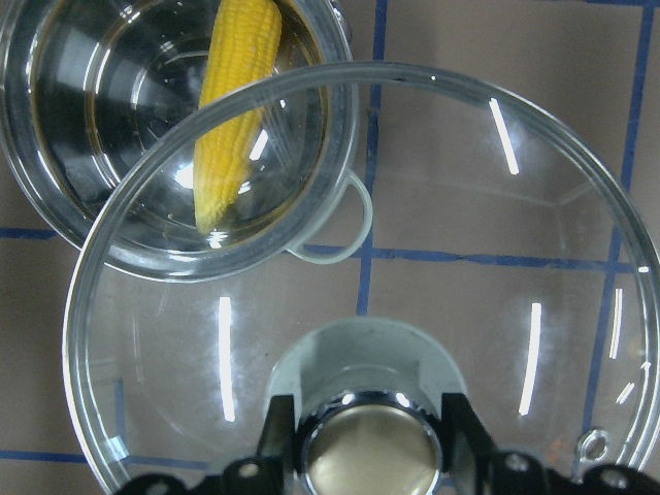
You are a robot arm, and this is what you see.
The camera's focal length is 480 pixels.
Q1. Depth of the point at (554, 249) minus depth of the point at (351, 68)? Roughly is fine. Don't use digits.
A1. two hundred sixty-seven millimetres

Q2. the depth at the point at (342, 65)? Roughly is fine. Don't use digits.
A2. one hundred eighty-seven millimetres

Q3. camera distance: the point at (410, 377) less than the point at (137, 320)? Write 1 for yes and 0 for no.
A3. 1

Q4. Under 600 millimetres from the camera, the point at (200, 80)? Write 1 for yes and 0 for no.
A4. 1

Q5. Would you say the point at (161, 119) sits under 770 millimetres away from the camera? Write 1 for yes and 0 for no.
A5. 1

Q6. So how far is the point at (410, 377) from the point at (554, 249)? Roughly is fine. Don't use digits.
A6. three hundred fifty-two millimetres

